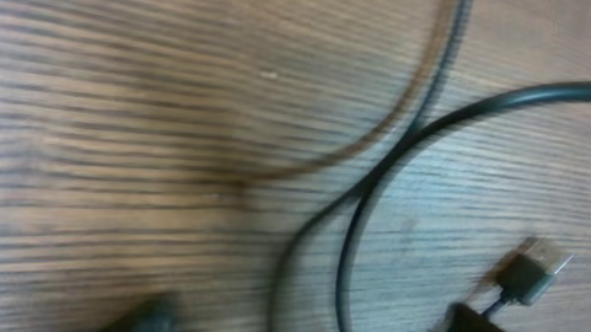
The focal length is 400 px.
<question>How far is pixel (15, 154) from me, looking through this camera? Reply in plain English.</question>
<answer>8.1 cm or so.</answer>
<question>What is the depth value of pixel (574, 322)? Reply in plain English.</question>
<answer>18.7 cm or so.</answer>
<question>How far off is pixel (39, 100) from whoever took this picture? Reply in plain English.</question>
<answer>Somewhere near 8.1 cm.</answer>
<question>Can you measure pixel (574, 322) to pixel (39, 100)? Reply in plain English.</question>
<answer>~23.4 cm</answer>
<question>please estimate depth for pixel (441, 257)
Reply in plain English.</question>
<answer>13.8 cm.</answer>
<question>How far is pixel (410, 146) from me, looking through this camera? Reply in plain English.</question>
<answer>I'd estimate 12.3 cm.</answer>
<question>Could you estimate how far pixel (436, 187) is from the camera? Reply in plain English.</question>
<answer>Depth: 13.1 cm.</answer>
